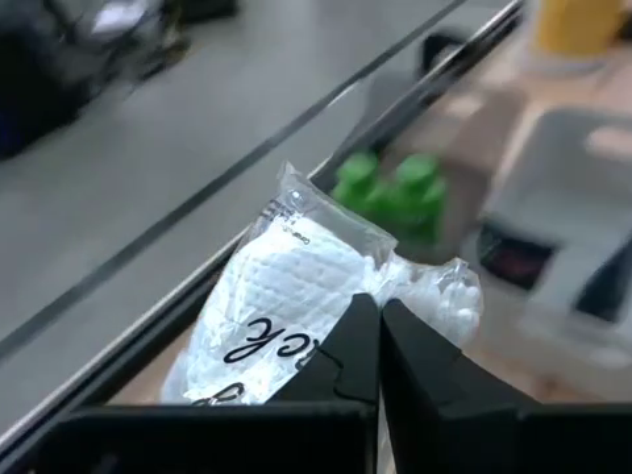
Give me the range from the camera to the spot at (464, 394). Round it. Answer: approx. 6 centimeters
What's the distance to the spot at (262, 335) from the camera position? Round it. Answer: approx. 12 centimeters
Tell me the distance from the viewpoint to the spot at (192, 133). Round it. Answer: approx. 220 centimeters
Can you see whether the spot at (560, 215) or the spot at (94, 134) is farther from the camera? Answer: the spot at (94, 134)
Find the distance between the spot at (94, 134) and the spot at (192, 133). Round it. Answer: approx. 58 centimeters
Of the spot at (402, 287) and the spot at (19, 450), is the latter farther from the camera? Answer: yep
How far are the spot at (464, 394) and the spot at (560, 215) from each other? Round it. Answer: approx. 35 centimeters
